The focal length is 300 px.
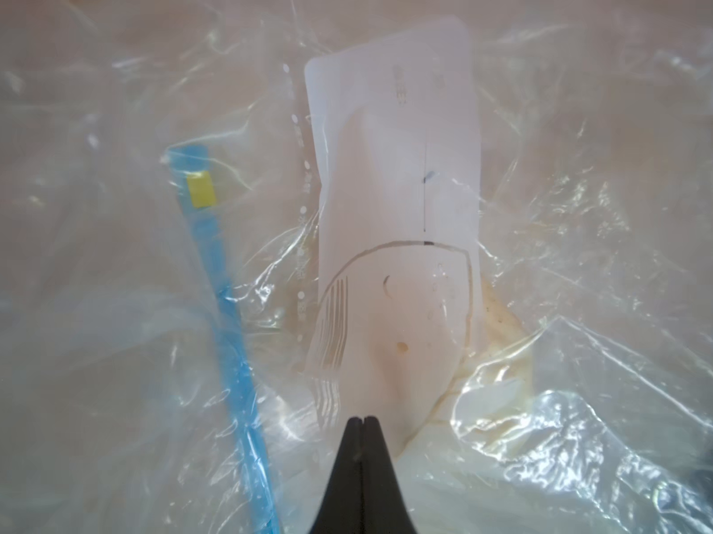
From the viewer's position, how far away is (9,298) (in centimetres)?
11.9

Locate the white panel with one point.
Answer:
[396, 176]

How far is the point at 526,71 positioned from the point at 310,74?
0.441 ft

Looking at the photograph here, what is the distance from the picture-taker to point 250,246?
142 mm

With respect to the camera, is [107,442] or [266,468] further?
[266,468]

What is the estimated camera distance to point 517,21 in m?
0.176

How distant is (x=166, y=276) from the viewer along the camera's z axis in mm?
133

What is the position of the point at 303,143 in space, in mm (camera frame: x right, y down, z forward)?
(-25, -56, 144)

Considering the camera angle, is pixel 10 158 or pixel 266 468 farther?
pixel 266 468

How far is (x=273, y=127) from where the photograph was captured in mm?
141

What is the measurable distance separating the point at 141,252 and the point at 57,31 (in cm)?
8.5

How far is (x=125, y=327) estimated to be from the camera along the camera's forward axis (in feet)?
0.427

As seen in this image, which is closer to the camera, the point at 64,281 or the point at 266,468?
the point at 64,281

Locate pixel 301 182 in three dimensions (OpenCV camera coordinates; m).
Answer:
(-0.026, -0.039, 0.145)

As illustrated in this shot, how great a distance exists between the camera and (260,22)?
0.137 meters

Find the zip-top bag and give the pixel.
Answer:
(611, 207)

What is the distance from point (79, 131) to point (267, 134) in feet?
0.237

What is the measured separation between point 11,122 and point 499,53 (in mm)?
233

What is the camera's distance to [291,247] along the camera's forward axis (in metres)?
0.147
